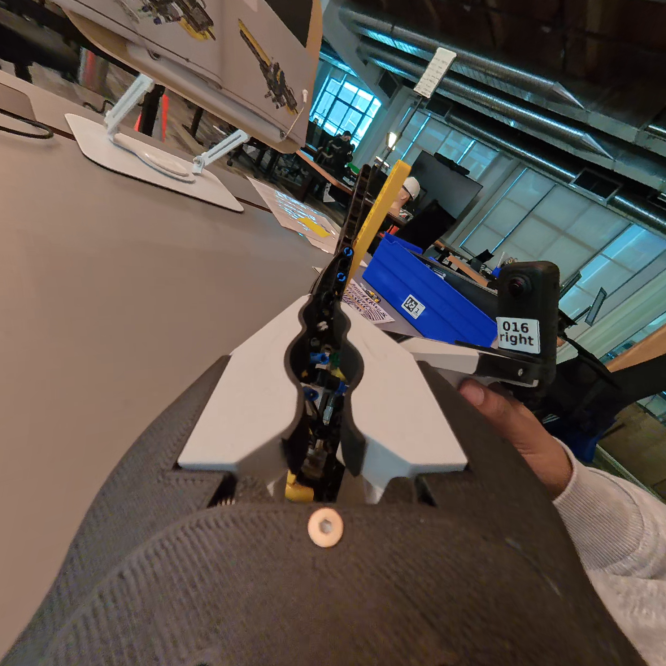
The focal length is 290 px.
distance camera to point (230, 120)	0.39 meters
point (535, 64) range from camera	3.81 meters
point (413, 33) camera distance	4.59 meters
point (153, 158) range from camera	0.44 meters
point (63, 85) observed depth	2.54 meters
point (384, 223) z-depth	2.87 meters
